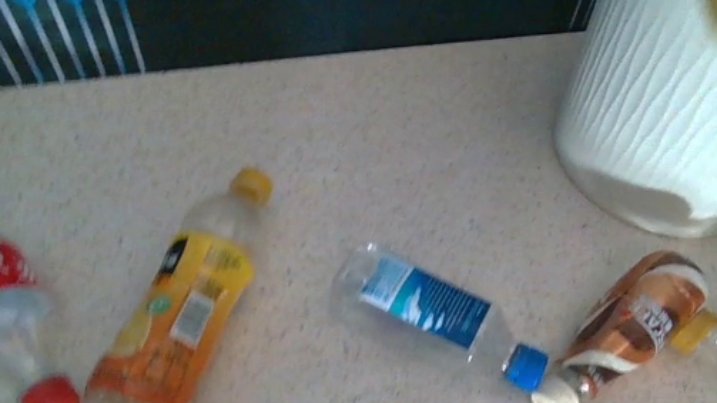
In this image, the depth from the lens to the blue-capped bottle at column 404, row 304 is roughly 0.388m.
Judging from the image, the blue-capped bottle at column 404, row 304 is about 0.162m long.
